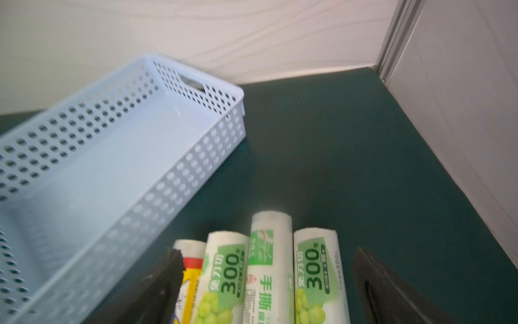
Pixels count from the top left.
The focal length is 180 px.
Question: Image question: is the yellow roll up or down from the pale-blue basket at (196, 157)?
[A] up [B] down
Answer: [B] down

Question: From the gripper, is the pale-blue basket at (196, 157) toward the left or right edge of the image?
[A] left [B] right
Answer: [A] left

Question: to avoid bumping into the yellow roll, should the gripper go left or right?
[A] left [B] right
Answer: [B] right

